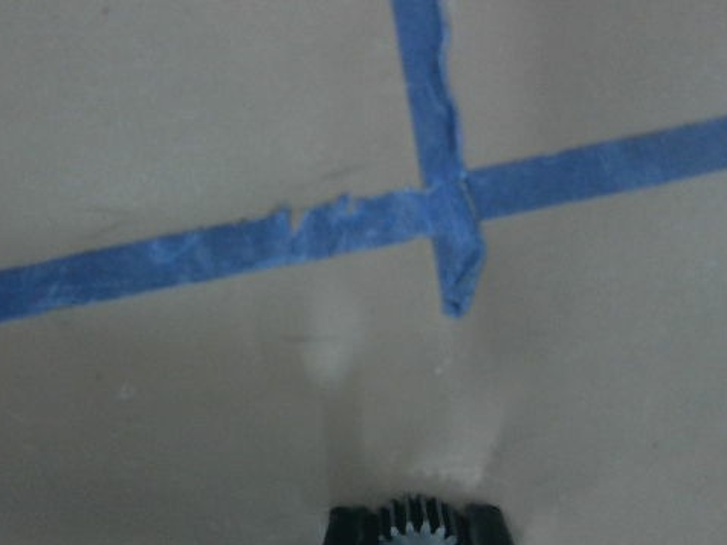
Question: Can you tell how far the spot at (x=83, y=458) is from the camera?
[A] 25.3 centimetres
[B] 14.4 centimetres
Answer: B

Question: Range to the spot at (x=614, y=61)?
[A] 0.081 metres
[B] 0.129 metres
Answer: B

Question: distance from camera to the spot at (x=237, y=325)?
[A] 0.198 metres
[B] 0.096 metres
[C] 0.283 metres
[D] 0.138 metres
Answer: D

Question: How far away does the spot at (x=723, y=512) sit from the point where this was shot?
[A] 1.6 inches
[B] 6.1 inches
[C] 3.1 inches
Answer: B

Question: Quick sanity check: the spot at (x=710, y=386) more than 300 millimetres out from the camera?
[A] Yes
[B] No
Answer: B

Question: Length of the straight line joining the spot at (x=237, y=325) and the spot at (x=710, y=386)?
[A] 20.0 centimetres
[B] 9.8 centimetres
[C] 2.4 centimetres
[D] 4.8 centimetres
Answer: B

